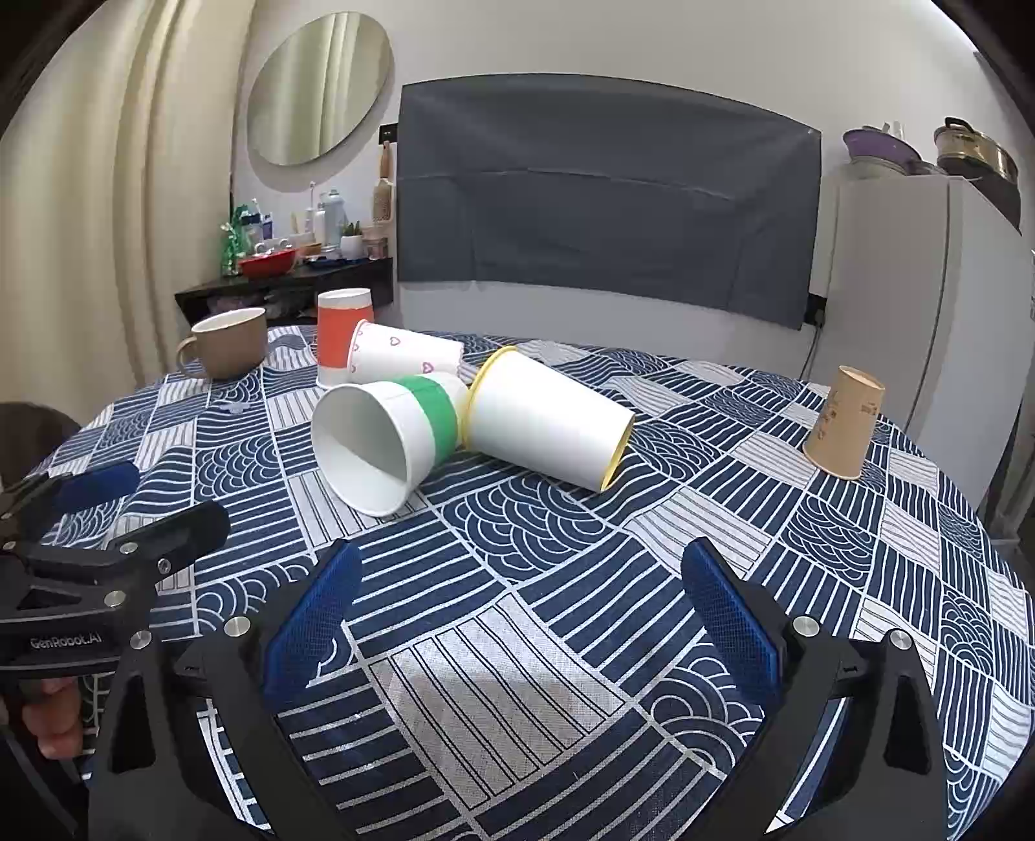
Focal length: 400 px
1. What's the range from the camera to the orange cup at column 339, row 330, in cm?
Around 34.1 cm
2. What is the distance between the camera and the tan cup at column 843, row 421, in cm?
Around 25.4 cm
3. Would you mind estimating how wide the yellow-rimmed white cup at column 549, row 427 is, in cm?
Around 6.2 cm
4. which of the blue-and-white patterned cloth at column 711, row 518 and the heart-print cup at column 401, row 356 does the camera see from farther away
The heart-print cup
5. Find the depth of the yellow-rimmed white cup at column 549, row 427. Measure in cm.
Around 22.6 cm
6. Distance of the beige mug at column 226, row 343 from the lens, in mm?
Around 348 mm
